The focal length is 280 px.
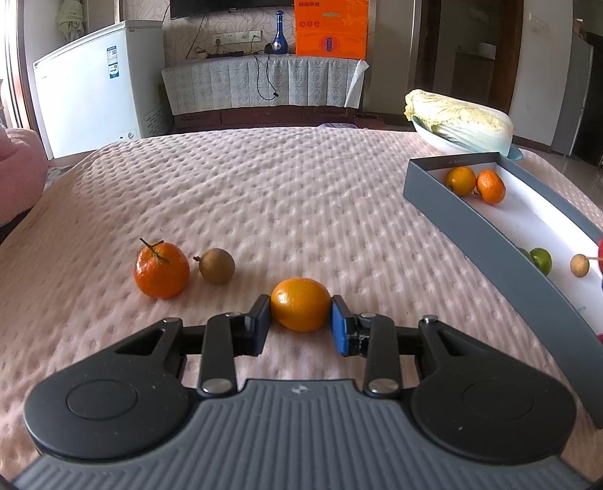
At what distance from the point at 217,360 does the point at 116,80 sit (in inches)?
68.34

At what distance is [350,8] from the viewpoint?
44.39 inches

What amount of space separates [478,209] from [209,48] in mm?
2063

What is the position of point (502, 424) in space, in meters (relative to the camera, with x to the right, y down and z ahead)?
(0.043, 0.040, 0.038)

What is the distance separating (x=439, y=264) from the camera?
203 mm

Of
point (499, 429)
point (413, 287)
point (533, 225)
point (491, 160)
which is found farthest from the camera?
point (491, 160)

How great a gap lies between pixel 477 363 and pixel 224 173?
302mm

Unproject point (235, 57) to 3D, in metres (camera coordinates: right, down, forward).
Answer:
(-0.396, -1.075, 1.416)

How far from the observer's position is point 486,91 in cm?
217.4

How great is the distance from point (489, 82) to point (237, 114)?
8.299ft

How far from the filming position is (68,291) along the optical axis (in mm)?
167

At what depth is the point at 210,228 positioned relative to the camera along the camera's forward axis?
234 millimetres

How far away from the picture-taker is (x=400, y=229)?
23.7cm

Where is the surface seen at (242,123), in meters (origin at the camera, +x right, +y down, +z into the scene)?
(-0.360, -0.691, 1.607)

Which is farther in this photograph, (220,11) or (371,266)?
(220,11)

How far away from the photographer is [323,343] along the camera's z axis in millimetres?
154

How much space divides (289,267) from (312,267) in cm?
1.7

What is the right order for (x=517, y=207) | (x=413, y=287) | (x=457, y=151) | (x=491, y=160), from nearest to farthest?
(x=413, y=287), (x=517, y=207), (x=491, y=160), (x=457, y=151)

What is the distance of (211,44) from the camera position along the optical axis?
158.6 cm

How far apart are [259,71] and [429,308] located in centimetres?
160.7

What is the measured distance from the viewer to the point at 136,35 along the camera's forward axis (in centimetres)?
108.6

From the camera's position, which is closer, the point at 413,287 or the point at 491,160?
the point at 413,287

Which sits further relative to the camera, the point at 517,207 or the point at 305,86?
the point at 305,86
